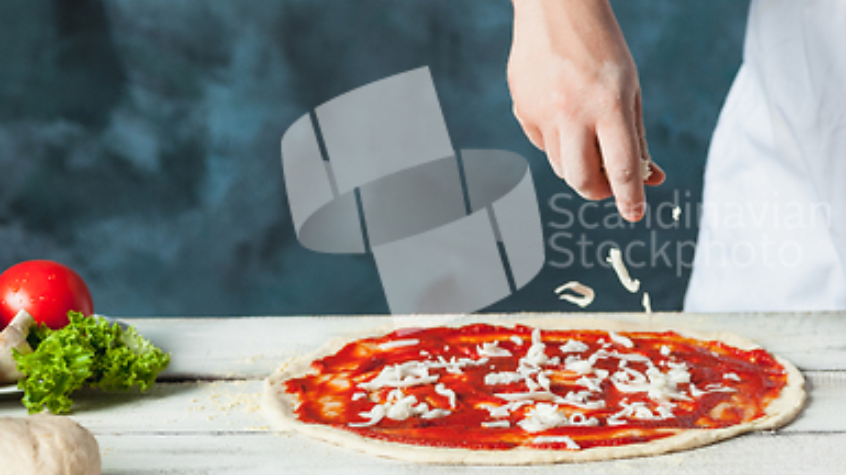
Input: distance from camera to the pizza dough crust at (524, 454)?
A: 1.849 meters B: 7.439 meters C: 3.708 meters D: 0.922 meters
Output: D: 0.922 meters
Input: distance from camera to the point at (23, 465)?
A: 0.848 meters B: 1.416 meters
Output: A: 0.848 meters
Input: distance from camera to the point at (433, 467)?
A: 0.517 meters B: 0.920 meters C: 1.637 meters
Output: B: 0.920 meters
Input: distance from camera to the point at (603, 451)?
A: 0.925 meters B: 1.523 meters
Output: A: 0.925 meters
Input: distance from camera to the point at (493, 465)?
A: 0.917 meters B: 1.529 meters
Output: A: 0.917 meters
